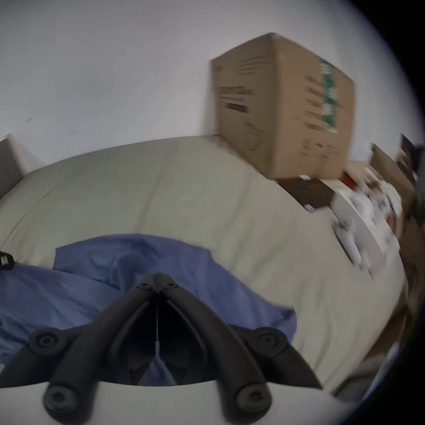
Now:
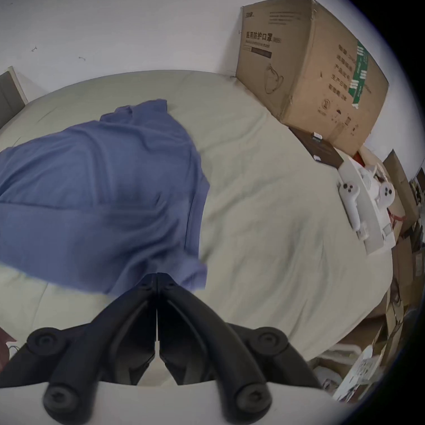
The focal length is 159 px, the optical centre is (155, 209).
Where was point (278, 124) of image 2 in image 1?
[266, 181]
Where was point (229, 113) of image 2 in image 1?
[218, 185]
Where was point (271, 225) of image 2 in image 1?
[269, 301]
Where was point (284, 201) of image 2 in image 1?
[281, 272]
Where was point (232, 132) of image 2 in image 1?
[224, 209]
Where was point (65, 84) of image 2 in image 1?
[61, 158]
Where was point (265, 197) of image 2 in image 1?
[261, 276]
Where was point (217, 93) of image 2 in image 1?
[204, 162]
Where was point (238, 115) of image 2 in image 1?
[227, 185]
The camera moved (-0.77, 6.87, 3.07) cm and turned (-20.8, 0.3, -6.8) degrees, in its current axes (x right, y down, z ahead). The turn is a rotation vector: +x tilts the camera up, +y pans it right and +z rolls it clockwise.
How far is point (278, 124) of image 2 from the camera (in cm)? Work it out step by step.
Match in image 1: (266, 181)
Lens distortion: too large to triangulate
Estimated depth ≈ 34.7 cm
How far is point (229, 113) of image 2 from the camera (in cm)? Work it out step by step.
Match in image 1: (218, 185)
Lens distortion: too large to triangulate
Estimated depth ≈ 36.3 cm
